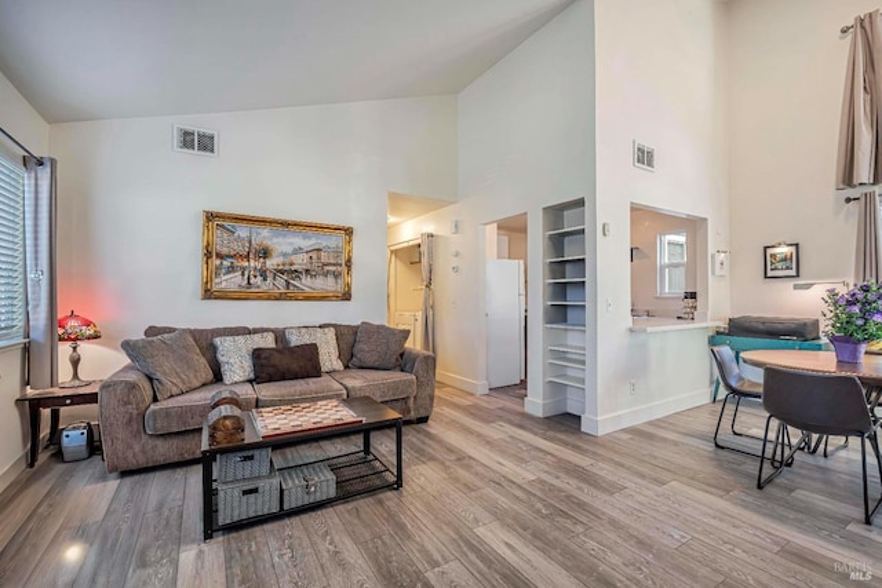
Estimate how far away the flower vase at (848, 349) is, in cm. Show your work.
Opposite edges: (830, 343), (867, 343)
Real size ≈ 25.0 cm
Apparent size = 867 - 830 = 37 px
Focal length ≈ 400 px
Depth = focal length * real size / apparent size = 400 * 25.0 / 37 = 270.3 cm
